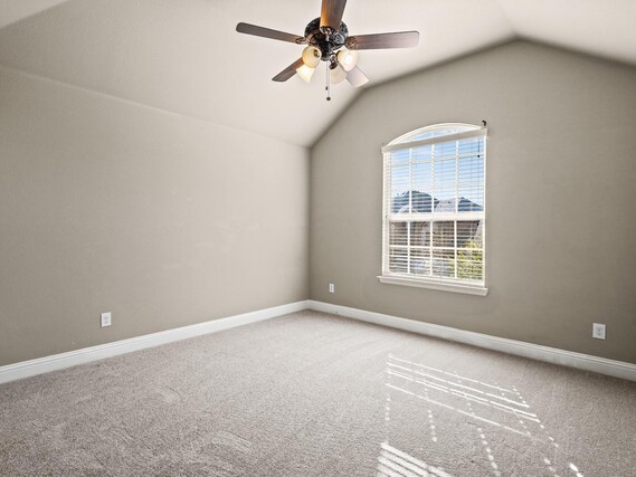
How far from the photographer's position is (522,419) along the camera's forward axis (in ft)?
7.25

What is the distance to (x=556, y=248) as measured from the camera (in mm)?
3154

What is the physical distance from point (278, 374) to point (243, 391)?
380mm

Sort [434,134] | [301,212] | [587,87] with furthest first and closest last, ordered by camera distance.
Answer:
[301,212], [434,134], [587,87]

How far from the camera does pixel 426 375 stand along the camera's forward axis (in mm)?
2847

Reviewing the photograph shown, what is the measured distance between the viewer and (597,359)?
2.97 metres

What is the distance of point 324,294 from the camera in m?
4.94

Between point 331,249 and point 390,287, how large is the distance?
1.01 m

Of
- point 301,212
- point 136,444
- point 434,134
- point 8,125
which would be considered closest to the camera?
point 136,444

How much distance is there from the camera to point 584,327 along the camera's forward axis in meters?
3.04

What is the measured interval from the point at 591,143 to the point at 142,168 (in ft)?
12.8

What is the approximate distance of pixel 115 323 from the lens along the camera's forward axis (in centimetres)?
313

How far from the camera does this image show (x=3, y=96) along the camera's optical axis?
2495 mm

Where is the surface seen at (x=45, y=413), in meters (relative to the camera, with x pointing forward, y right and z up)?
(2.09, -1.67, -1.08)

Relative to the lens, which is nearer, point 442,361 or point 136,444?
point 136,444

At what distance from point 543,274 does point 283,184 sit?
3.06 meters

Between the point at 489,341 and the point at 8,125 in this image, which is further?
the point at 489,341

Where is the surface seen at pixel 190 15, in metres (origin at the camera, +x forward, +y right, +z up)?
(2.68, -0.98, 1.72)

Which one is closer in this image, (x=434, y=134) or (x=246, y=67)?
(x=246, y=67)

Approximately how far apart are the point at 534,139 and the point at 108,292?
4057mm

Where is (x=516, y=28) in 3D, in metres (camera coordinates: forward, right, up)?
(3.12, 1.71, 1.81)

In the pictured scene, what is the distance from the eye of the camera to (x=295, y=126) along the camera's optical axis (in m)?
4.50

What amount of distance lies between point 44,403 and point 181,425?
3.29ft
